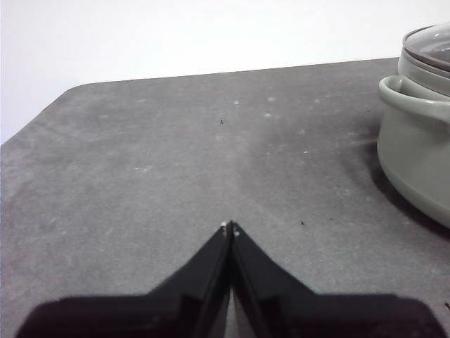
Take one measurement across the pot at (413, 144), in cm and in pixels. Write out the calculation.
Physical span ≈ 17.2 cm
Edges: (413, 32), (413, 204)
Apparent span = 204 - 32 = 172 px
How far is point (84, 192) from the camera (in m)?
0.377
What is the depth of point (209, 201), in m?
0.347
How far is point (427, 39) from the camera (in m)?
0.322
